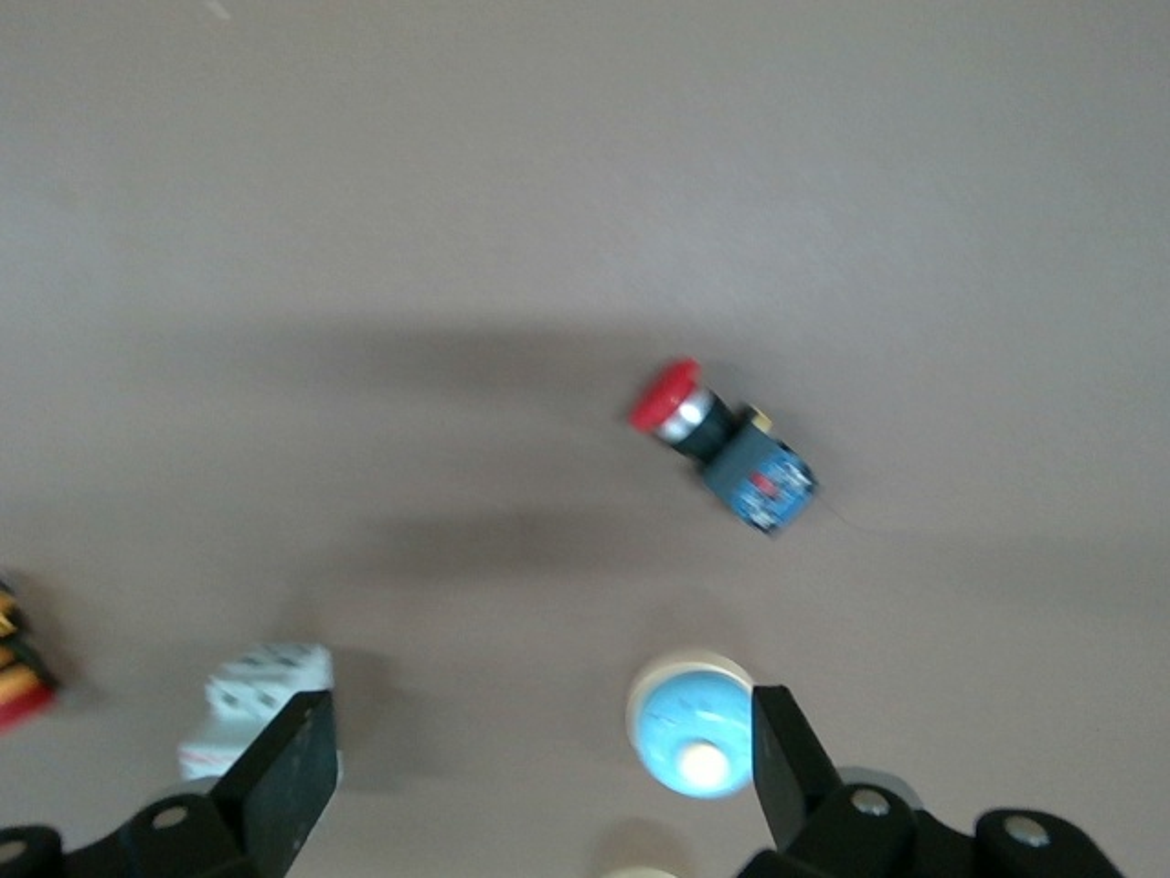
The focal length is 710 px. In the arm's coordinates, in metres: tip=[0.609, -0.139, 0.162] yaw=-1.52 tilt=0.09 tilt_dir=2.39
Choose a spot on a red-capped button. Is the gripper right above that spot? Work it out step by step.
Red-capped button: at (677, 383)
Spot straight below the gripper: (585, 505)
Offset right in the image ≈ 0.039 m
Offset up in the image ≈ 0.060 m
Image right, in the arm's axes = (cos(yaw), sin(yaw)) = (cos(-1.52), sin(-1.52)) = (0.051, -0.999)
Image up, in the arm's axes = (-sin(yaw), cos(yaw)) = (0.999, 0.051)
Move = offset right · image right + offset up · image up = 0.039 · (0.051, -0.999) + 0.060 · (0.999, 0.051) = (0.062, -0.036) m
New position = tip + move = (0.609, -0.139) + (0.062, -0.036) = (0.671, -0.175) m
Distance to move = √(0.062² + (-0.036)²) = 0.072 m
Lined up (within 0.02 m)? 0.072 ≥ 0.02, so no
